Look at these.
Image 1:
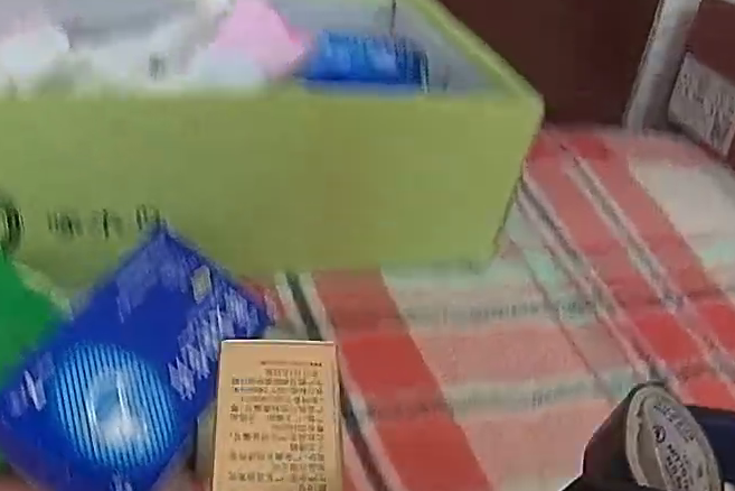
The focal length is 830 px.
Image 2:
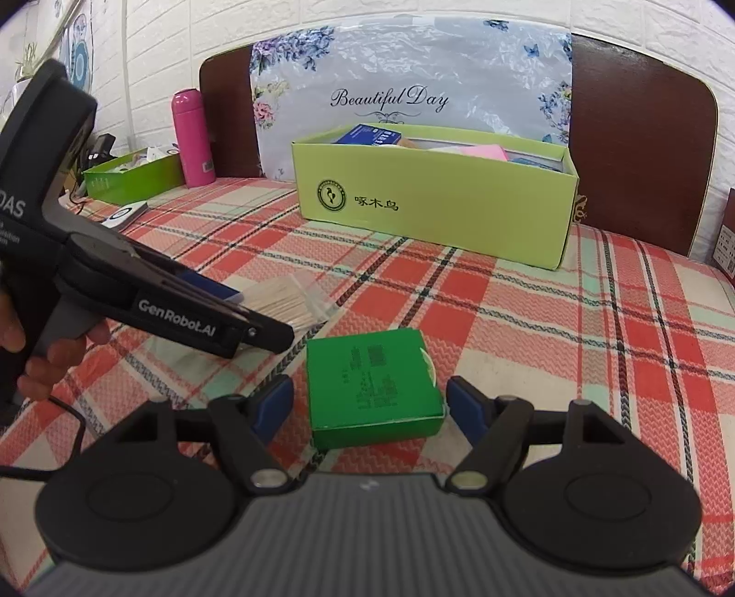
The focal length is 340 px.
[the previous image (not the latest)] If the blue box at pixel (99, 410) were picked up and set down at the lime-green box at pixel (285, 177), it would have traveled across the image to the right.
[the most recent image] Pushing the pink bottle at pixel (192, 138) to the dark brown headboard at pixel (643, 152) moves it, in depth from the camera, closer
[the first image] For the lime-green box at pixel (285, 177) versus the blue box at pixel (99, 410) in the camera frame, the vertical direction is up.
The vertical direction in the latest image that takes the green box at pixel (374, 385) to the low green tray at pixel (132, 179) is up.
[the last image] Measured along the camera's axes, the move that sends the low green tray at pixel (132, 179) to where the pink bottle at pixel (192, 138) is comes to 10 cm right, 8 cm up and 3 cm forward.
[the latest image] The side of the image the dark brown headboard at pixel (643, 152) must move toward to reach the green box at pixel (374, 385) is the left.
